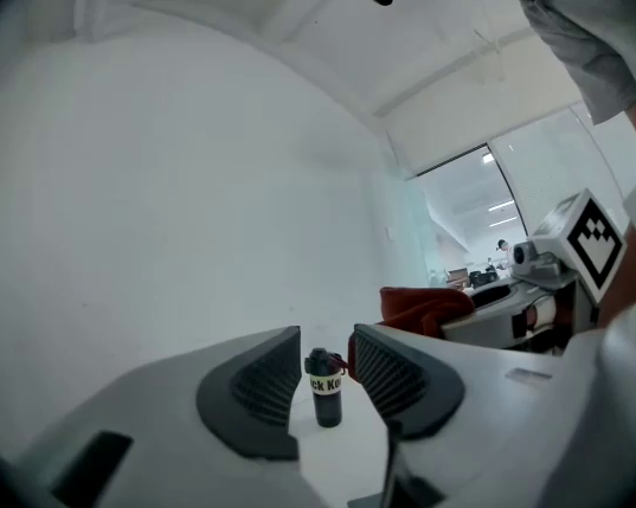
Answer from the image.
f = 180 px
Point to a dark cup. (x=323, y=387)
